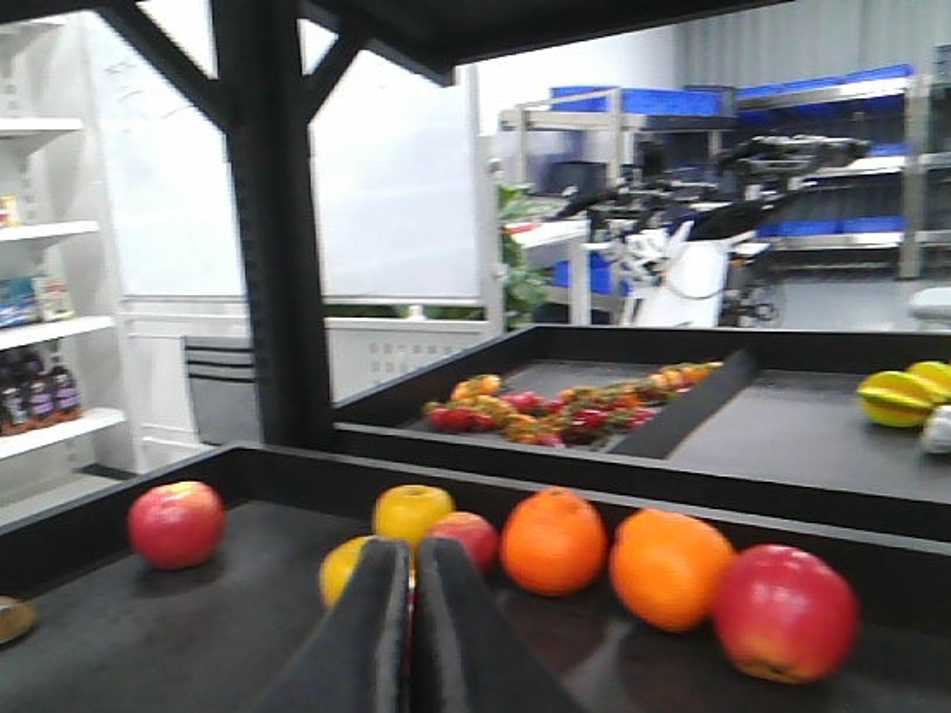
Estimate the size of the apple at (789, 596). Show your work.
Real size: about 9.2 cm
Edges: (773, 678), (799, 549)
Size in pixels = sqrt((799 - 773)^2 + (678 - 549)^2) = 132 px
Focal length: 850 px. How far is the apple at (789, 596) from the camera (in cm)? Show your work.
Distance from the camera = focal length * real size / size in pixels = 850 * 9.2 / 132 = 59.2 cm
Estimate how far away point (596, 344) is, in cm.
165.7
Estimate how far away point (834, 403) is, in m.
1.266
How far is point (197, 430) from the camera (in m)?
2.281
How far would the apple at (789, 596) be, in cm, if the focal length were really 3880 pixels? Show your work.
Distance from the camera = focal length * real size / size in pixels = 3880 * 9.2 / 132 = 270.4 cm
